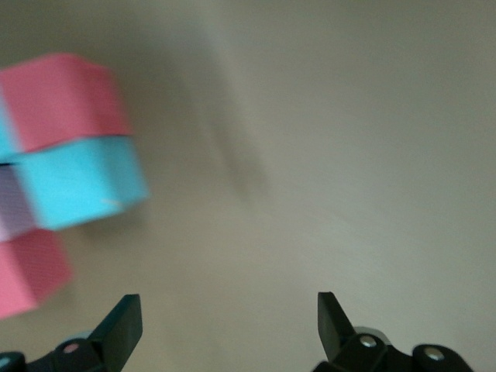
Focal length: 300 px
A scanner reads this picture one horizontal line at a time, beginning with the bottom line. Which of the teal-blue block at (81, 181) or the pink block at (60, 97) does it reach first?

The teal-blue block.

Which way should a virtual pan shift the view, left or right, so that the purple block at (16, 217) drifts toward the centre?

Left.

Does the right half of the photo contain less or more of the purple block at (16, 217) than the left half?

Less.

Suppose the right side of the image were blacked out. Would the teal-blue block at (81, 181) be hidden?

No.

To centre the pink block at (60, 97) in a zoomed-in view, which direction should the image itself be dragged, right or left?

Right.

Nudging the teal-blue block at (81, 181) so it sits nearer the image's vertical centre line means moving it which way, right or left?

Right.

